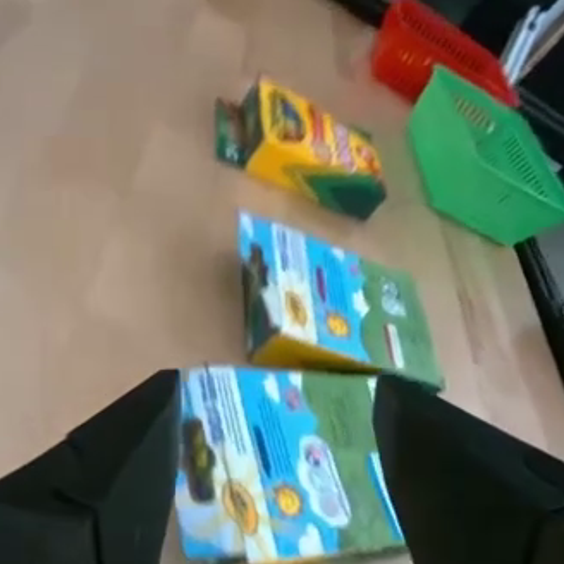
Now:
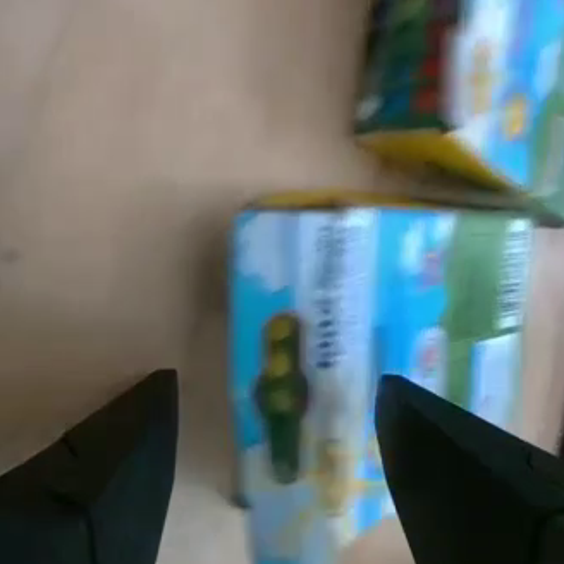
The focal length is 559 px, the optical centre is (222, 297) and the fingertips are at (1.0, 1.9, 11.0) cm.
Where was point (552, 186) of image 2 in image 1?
[400, 362]
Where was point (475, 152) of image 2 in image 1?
[307, 342]
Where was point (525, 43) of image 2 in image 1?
[333, 293]
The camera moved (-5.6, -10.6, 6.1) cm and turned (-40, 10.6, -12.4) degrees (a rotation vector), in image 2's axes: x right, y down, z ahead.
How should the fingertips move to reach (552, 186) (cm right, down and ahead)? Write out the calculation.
Match in image 1: (400, 362)
Lens distortion: small
Corrected for the turn = (400, 362) rotated by (40, -10.6, 12.4) degrees = (334, -28)
Parallax in x = 334 - 552 = -218 px
Pixels from centre = 334 - 222 = 112 px
Depth = (focal length × move right - pixels from centre × move ahead) / parallax = (559 × (-5.6) - 112 × 6.1) / (-218) = (-3130.4 - 683.2) / (-218) = -3813.6 / (-218) = 17.5 cm
Right of the camera ≈ 10.5 cm
Down from the camera ≈ -3.5 cm
Offset = (right, down, depth) - fingertips = (10.5, -3.5, 17.5) - (1.0, 1.9, 11.0) = (9.5, -5.4, 6.5) cm
Between the fingers? no
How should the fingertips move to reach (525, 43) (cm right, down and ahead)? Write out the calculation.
Match in image 1: (333, 293)
Lens distortion: small
Corrected for the turn = (333, 293) rotated by (40, -10.6, 12.4) degrees = (290, -147)
Parallax in x = 290 - 525 = -235 px
Pixels from centre = 290 - 222 = 68 px
Depth = (focal length × move right - pixels from centre × move ahead) / parallax = (559 × (-5.6) - 68 × 6.1) / (-235) = (-3130.4 - 414.8) / (-235) = -3545.2 / (-235) = 15.1 cm
Right of the camera ≈ 8.3 cm
Down from the camera ≈ -7.0 cm
Offset = (right, down, depth) - fingertips = (8.3, -7.0, 15.1) - (1.0, 1.9, 11.0) = (7.3, -8.9, 4.1) cm
Between the fingers? no
